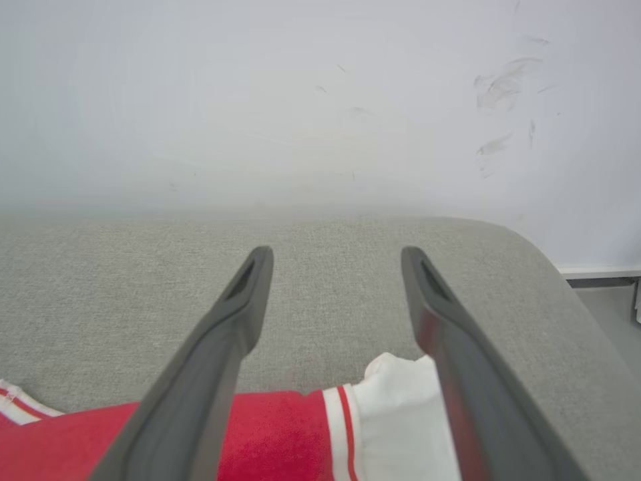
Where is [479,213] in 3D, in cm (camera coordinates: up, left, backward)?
(4.8, -27.6, -55.6)

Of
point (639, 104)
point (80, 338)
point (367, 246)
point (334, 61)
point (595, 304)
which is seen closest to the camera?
point (80, 338)

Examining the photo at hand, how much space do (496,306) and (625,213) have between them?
20.58 inches

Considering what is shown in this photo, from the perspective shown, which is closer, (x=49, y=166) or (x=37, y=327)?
(x=37, y=327)

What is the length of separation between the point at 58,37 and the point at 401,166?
0.444m

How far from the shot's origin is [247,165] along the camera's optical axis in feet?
1.542

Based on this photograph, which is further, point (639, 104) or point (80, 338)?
point (639, 104)

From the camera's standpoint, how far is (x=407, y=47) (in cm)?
37.4

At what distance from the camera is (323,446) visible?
163 mm

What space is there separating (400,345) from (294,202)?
12.48 inches

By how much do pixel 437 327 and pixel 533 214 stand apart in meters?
0.601

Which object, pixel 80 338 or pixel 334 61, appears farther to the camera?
pixel 334 61

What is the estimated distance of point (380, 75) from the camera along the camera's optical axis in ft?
1.297

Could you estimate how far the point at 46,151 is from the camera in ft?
1.439

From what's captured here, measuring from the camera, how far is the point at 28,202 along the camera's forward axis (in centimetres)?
49.1

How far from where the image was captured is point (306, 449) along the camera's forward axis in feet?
0.526

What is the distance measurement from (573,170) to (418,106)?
29.8cm

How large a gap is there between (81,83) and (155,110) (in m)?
0.084

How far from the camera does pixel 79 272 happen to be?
0.292 meters

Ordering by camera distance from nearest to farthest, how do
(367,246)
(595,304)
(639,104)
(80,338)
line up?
(80,338), (367,246), (639,104), (595,304)

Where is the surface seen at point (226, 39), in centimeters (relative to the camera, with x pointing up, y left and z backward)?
(22.6, 10.6, -36.1)

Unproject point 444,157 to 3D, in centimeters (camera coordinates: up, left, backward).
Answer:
(12.3, -18.4, -47.6)

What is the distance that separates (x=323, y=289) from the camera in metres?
0.291
